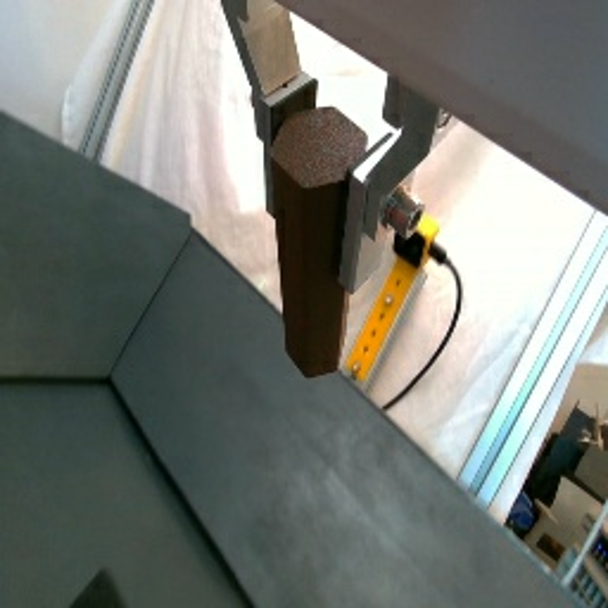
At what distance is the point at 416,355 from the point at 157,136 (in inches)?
24.40

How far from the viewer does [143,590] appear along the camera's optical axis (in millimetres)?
282

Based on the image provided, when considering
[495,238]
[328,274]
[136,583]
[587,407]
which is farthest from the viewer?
[587,407]

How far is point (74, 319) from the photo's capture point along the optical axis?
0.412 metres

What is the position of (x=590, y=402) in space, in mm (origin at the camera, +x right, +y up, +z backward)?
(2910, -715, -3653)

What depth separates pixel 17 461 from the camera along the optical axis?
0.300 m

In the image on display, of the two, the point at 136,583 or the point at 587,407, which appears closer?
the point at 136,583

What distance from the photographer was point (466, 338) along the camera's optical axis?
0.477m

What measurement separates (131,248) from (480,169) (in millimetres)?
474

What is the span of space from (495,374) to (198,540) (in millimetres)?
370

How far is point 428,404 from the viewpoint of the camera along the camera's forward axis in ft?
1.604

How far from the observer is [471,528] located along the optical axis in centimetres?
35.5

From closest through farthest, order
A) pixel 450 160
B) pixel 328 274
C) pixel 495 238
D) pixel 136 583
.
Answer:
pixel 328 274
pixel 136 583
pixel 495 238
pixel 450 160

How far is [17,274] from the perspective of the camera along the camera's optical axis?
1.205ft

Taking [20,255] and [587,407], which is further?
[587,407]

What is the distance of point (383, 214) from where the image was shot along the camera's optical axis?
0.113 meters

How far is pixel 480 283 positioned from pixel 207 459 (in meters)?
0.371

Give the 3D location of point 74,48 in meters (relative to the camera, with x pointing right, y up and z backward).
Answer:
(-0.499, 0.435, -0.828)

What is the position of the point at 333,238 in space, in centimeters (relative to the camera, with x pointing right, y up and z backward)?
(1.3, 1.8, -13.0)

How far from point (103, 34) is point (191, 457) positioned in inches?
31.52

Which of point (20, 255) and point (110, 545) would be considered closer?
point (110, 545)

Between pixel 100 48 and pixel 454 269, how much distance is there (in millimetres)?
848

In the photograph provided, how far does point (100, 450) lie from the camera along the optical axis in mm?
362
